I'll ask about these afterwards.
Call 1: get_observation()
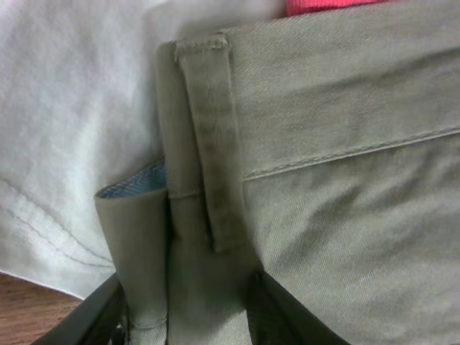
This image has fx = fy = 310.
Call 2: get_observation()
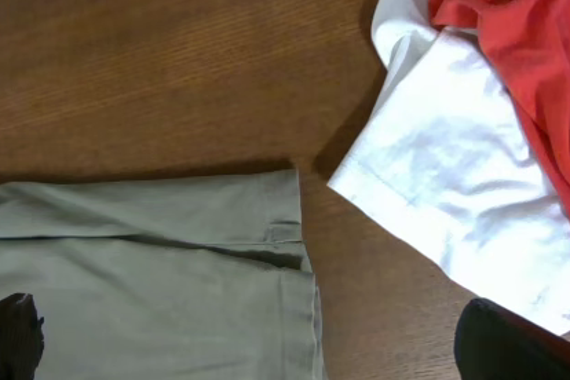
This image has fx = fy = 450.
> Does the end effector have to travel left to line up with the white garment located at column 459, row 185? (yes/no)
No
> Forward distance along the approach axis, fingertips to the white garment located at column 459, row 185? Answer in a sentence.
The axial distance from the jaws to the white garment located at column 459, row 185 is 13.5 cm.
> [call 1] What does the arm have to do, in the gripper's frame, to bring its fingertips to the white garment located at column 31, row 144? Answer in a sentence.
Reaching the white garment located at column 31, row 144 means the fingers travel 3.9 cm left, 4.5 cm up and 0.0 cm forward.
